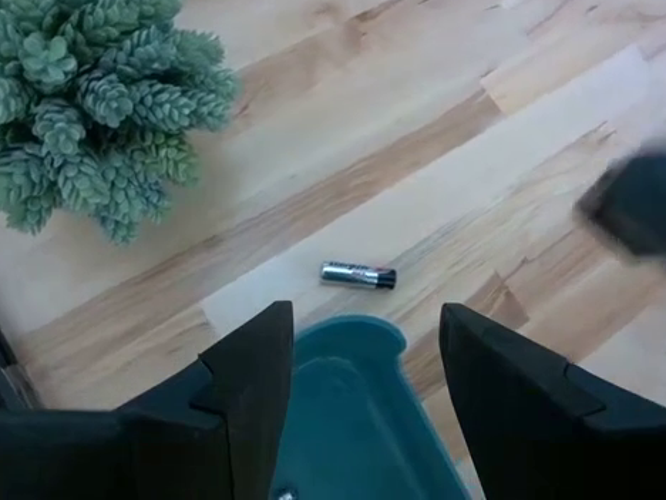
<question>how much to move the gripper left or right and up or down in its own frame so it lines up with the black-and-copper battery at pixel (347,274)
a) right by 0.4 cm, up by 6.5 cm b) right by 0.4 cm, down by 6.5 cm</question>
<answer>b) right by 0.4 cm, down by 6.5 cm</answer>
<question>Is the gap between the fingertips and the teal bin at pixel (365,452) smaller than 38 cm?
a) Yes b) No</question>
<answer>a) Yes</answer>
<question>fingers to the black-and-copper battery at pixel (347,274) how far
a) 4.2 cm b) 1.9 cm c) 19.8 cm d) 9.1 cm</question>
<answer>c) 19.8 cm</answer>
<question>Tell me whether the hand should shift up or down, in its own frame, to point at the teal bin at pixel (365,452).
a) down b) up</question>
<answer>a) down</answer>
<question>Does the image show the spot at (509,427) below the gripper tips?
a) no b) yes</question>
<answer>b) yes</answer>
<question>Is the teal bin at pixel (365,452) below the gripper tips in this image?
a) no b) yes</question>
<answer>b) yes</answer>
